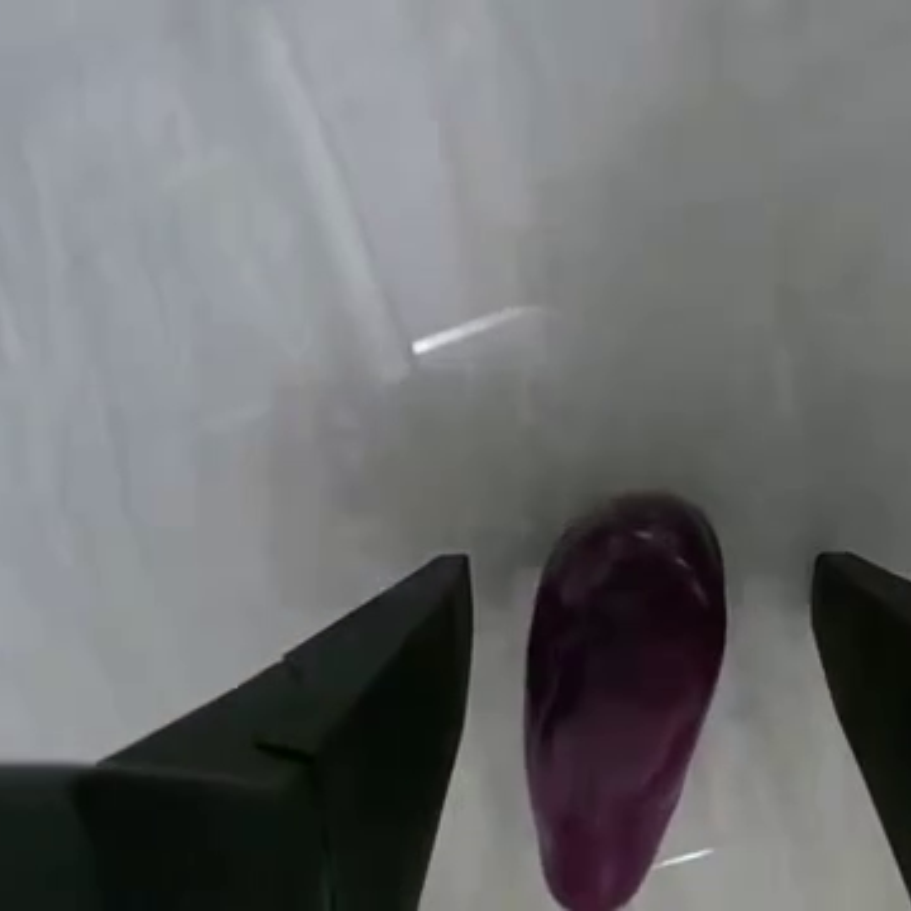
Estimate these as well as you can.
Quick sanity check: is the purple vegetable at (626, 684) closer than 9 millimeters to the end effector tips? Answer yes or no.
No.

